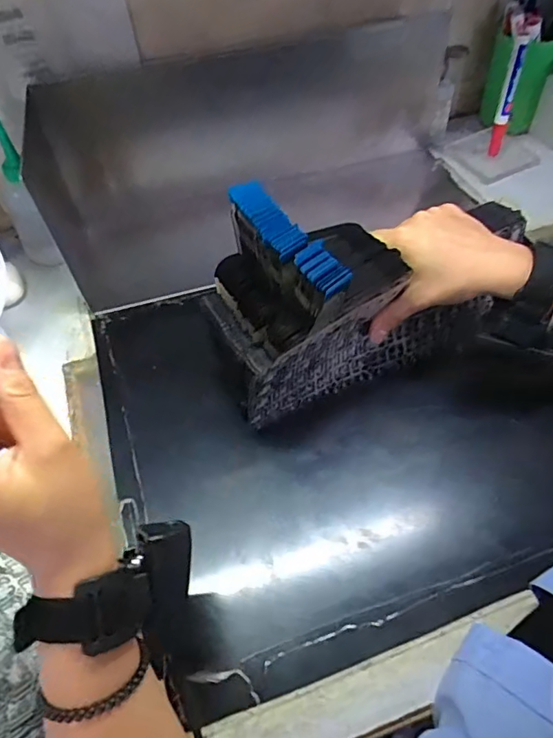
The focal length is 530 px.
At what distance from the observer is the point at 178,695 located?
350mm

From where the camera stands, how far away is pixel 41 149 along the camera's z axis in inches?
22.58

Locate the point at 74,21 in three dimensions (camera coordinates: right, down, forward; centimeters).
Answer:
(-21.8, -37.5, 56.3)

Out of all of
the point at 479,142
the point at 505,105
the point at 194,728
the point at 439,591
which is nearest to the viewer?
the point at 194,728

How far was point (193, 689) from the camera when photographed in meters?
0.353

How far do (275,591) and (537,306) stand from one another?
29.1 cm

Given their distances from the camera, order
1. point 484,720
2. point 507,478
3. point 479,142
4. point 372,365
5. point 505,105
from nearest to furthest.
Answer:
point 484,720 < point 507,478 < point 372,365 < point 505,105 < point 479,142

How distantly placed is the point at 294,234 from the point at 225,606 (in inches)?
10.45

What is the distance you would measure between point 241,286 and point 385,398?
0.175 m

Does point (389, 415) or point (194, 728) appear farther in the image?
point (389, 415)

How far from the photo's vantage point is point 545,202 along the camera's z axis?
0.621 metres

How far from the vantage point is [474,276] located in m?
0.408

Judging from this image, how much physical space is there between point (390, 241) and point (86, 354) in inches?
12.76

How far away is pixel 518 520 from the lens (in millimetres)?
408

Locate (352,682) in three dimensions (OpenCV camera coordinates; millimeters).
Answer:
(51, 209, 356)

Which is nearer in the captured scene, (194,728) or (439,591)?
(194,728)

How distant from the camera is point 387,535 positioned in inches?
15.97

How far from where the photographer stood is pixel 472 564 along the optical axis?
392 mm

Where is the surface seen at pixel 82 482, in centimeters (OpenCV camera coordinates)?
(-9.6, 5.7, 26.3)

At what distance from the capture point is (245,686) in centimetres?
35.6

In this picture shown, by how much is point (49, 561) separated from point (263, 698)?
0.184m

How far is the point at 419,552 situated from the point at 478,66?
1.987ft
